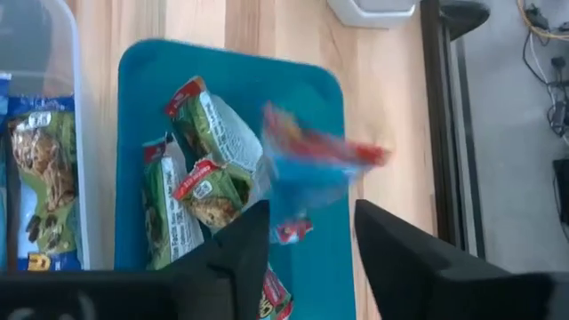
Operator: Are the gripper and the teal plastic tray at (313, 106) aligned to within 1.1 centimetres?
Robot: no
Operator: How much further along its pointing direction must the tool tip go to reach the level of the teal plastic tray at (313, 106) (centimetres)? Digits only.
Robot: 11.3
